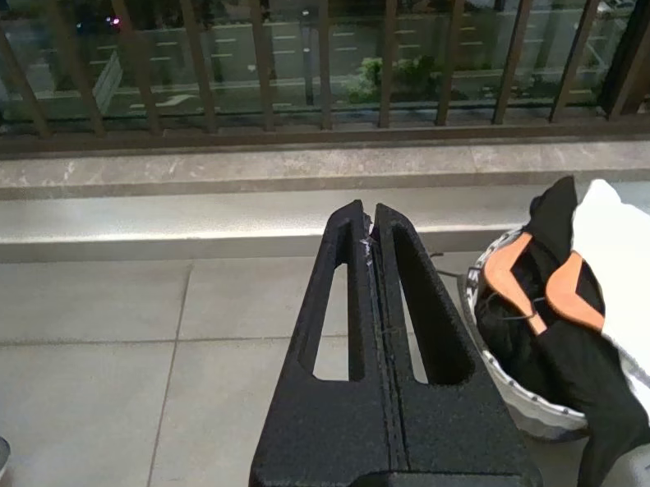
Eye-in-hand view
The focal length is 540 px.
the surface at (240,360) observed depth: 117.5 centimetres
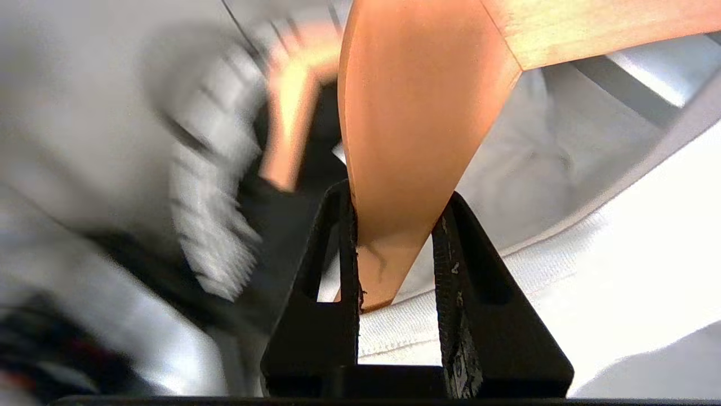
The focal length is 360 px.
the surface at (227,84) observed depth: 36.6 centimetres
